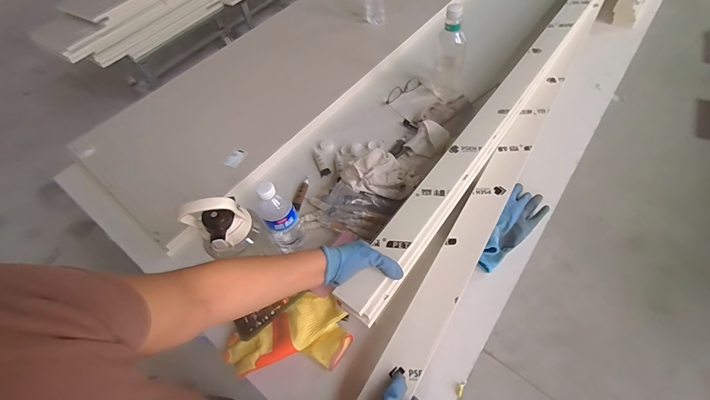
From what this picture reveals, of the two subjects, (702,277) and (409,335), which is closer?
(409,335)

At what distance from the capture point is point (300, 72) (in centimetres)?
148.7

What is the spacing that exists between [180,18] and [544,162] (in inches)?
97.19

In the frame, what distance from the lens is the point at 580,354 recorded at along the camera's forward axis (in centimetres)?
122.8

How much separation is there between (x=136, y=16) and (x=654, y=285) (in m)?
3.023

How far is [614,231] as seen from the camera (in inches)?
59.68

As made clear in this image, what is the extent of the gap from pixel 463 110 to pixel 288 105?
930 mm

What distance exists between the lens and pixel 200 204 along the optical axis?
0.497 meters

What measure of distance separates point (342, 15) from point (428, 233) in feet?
3.638

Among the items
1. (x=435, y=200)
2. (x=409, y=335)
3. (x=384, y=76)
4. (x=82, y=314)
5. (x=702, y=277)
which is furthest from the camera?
(x=702, y=277)

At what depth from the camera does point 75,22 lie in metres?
2.090

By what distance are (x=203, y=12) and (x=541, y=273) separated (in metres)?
2.664

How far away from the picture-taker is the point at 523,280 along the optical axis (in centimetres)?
142.6

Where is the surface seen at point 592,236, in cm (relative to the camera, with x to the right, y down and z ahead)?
(106.9, 16.5, 150.4)

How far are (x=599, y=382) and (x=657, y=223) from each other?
83.5 cm

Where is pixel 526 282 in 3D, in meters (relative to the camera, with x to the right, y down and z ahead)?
(0.728, 0.349, 1.422)

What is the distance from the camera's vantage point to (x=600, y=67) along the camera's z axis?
969 mm

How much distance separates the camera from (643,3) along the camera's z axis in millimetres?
1114

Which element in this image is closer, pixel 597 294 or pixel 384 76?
pixel 384 76

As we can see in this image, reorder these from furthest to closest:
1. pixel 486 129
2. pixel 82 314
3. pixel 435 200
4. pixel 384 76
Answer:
pixel 384 76 > pixel 486 129 > pixel 435 200 > pixel 82 314

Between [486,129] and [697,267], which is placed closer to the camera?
[486,129]

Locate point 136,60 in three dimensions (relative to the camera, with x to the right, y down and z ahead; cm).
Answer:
(-142.2, -90.6, 217.5)

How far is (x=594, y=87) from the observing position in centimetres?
94.8
